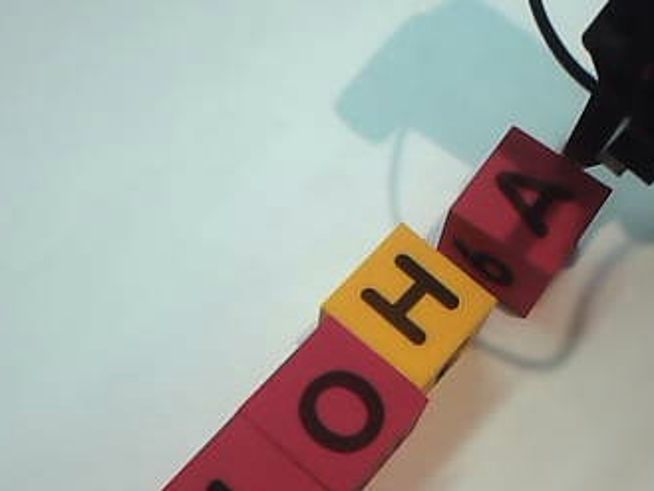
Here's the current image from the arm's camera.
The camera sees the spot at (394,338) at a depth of 34 cm.
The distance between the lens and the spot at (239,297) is 40 cm.
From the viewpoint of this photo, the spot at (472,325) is 35 cm away.
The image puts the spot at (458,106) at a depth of 45 cm.
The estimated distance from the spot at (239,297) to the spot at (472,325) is 11 cm.
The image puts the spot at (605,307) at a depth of 41 cm.
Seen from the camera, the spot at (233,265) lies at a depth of 41 cm.
